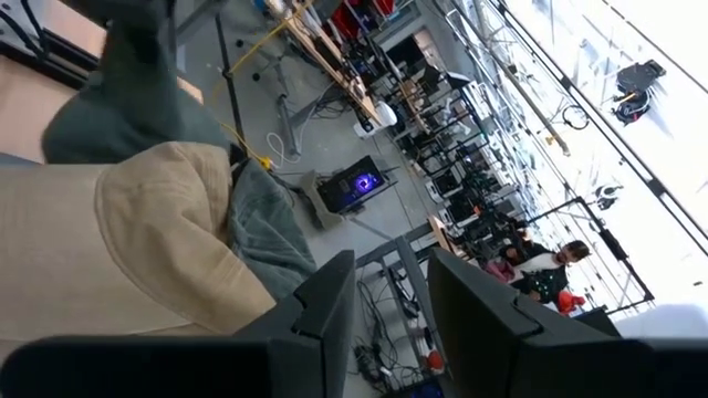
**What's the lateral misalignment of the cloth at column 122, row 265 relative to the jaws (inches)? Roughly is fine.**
left: 6

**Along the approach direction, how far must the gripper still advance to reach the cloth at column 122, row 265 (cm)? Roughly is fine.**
10

